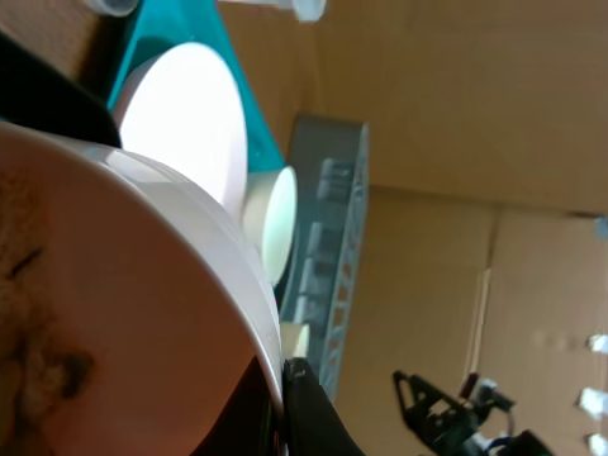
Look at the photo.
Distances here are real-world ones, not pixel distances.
The vector from point (x=471, y=340) to point (x=155, y=50) has a length of 45.0 inches.
The vector from point (x=276, y=261) to point (x=257, y=98) has a length of 6.6 inches.
The vector from point (x=541, y=234) to point (x=303, y=67) has a length of 37.9 inches.
Seen from the camera, point (x=541, y=234) lies at a depth of 47.3 inches.
The camera is separated from point (x=360, y=402) by 44.3 inches.
